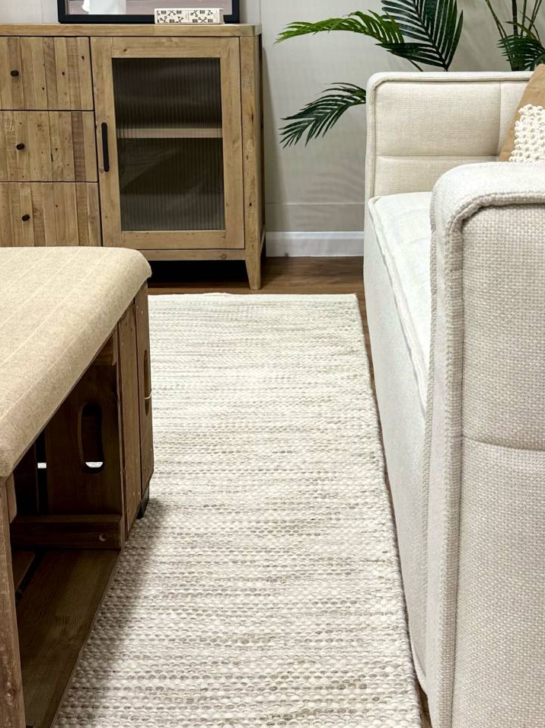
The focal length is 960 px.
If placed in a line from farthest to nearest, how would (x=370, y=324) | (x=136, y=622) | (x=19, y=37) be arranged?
(x=19, y=37) → (x=370, y=324) → (x=136, y=622)

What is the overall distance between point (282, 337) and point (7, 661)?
5.01ft

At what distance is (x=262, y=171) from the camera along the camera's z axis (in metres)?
3.03

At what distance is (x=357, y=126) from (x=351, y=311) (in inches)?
31.8

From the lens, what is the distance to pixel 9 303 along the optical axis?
4.03 ft

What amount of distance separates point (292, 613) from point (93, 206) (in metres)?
1.75

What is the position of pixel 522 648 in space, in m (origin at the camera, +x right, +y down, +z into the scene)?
(0.22, 0.24, 0.86)

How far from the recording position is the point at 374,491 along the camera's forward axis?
1666 millimetres

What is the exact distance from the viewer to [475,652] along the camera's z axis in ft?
2.86

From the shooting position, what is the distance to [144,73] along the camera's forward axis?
270 cm

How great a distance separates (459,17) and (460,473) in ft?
7.16

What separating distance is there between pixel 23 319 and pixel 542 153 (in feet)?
3.04

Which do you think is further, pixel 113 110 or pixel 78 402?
pixel 113 110

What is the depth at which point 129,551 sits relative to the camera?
151 cm

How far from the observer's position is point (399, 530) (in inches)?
52.1

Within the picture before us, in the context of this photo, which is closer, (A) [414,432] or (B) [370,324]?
(A) [414,432]

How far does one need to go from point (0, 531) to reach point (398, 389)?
0.57 m

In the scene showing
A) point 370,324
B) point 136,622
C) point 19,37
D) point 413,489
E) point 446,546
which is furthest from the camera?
point 19,37

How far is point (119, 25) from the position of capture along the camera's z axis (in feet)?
8.75

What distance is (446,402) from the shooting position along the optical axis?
2.71ft

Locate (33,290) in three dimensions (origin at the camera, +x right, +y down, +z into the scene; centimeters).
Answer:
(-31, -10, 128)

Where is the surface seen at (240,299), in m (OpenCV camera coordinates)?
(-0.09, -0.19, 2.75)
